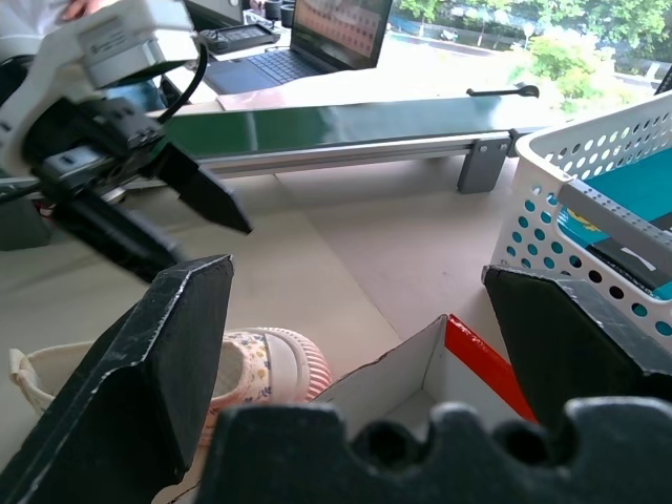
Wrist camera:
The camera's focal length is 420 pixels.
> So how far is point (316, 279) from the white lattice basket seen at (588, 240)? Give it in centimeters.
20.6
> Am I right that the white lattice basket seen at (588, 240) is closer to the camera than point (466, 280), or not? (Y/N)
Y
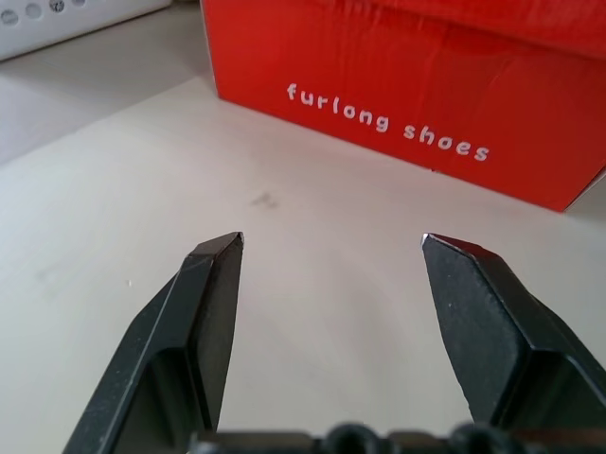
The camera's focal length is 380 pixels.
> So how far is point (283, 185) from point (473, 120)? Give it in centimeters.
9.1
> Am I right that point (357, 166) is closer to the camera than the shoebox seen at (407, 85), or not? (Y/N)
N
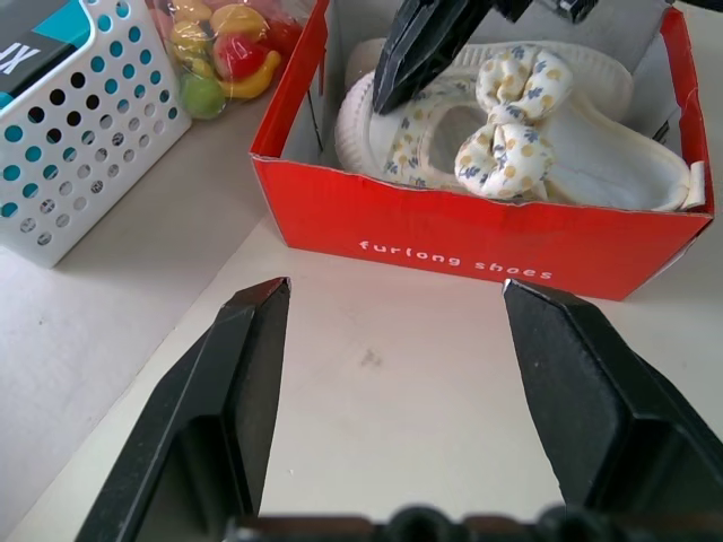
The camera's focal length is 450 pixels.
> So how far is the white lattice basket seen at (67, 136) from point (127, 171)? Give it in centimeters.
5.0
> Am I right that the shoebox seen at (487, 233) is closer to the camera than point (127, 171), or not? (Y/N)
Y
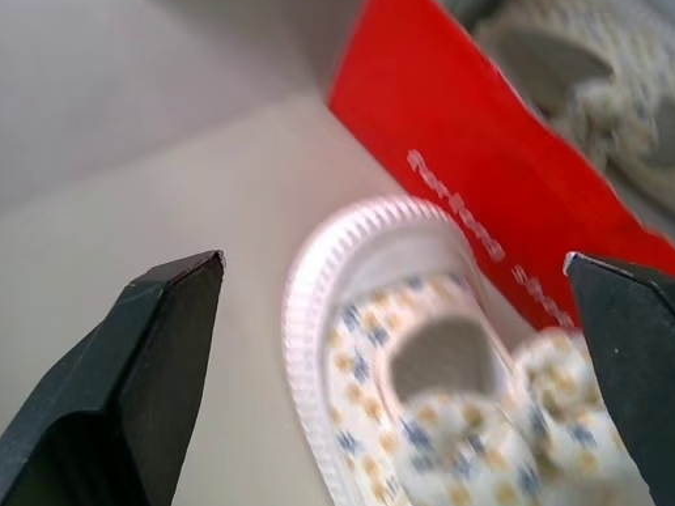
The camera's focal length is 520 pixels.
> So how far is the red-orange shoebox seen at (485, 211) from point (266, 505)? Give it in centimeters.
14.3
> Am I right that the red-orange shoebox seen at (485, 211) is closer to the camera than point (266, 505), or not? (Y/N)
N
